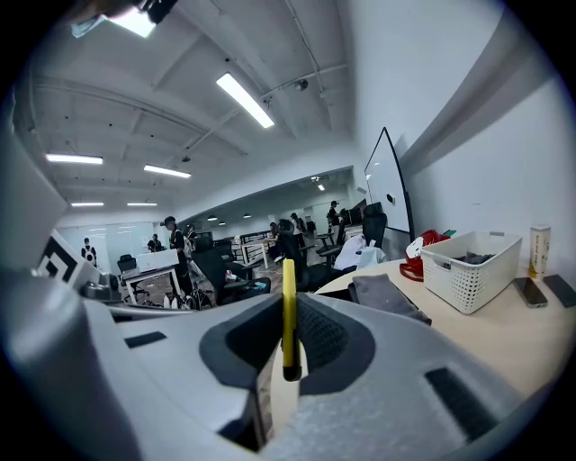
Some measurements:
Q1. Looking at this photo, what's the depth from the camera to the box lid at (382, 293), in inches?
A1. 11.5 inches

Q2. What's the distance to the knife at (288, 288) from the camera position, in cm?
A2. 10.9 centimeters

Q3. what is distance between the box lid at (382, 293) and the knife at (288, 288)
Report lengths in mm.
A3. 330 millimeters

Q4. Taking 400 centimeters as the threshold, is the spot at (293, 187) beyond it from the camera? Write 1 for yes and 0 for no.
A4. 1

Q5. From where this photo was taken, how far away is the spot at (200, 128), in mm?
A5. 2214 millimeters

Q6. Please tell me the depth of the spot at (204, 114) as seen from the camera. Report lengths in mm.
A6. 1941 millimeters

